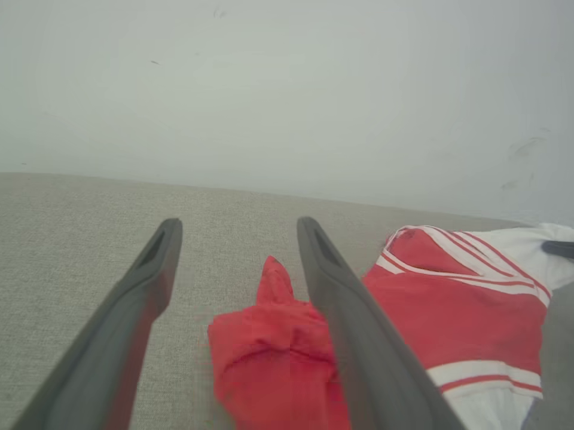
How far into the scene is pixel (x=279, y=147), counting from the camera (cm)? 62.2 centimeters
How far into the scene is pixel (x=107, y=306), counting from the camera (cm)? 6.5 centimeters
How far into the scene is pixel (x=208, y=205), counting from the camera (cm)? 40.4 centimeters
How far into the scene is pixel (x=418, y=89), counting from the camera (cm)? 61.7 centimeters
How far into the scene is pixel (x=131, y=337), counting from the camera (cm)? 6.2 centimeters
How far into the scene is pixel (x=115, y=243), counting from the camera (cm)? 29.2 centimeters
